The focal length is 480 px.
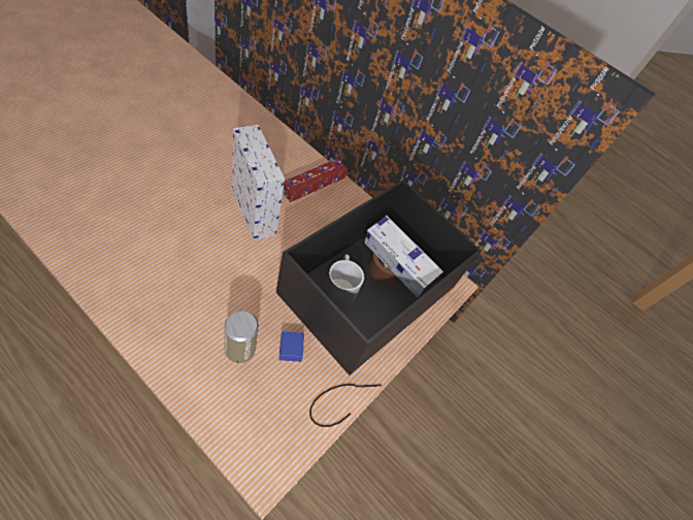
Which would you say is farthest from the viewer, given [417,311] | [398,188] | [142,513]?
[142,513]

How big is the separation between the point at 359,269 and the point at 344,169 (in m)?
0.363

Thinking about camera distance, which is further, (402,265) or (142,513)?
(142,513)

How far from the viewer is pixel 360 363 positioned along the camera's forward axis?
3.373 ft

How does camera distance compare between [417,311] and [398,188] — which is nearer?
[417,311]

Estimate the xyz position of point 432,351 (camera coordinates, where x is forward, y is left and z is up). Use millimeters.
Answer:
(1839, -332, -352)

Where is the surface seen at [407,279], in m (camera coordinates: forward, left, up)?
(1.119, -0.144, -0.045)

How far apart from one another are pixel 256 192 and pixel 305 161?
0.365 metres

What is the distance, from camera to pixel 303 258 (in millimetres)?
1074

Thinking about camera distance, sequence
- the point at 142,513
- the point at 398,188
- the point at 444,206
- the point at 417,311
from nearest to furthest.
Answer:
1. the point at 417,311
2. the point at 398,188
3. the point at 142,513
4. the point at 444,206

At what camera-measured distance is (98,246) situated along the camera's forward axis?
1.095m

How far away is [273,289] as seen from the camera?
112.7 centimetres

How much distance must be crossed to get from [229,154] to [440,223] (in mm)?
621

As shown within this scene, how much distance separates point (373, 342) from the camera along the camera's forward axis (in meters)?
0.936

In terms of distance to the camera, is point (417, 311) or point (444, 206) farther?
point (444, 206)

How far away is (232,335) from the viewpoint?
35.95 inches

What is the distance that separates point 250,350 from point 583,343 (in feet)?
5.217

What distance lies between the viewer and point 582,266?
2.253 metres

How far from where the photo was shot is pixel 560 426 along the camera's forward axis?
1775mm

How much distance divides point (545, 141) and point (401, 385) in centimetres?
96.1

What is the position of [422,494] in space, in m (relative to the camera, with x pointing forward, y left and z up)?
(1.542, -0.245, -0.759)

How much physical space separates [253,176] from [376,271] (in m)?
0.375

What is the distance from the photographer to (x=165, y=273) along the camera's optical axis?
1091 millimetres
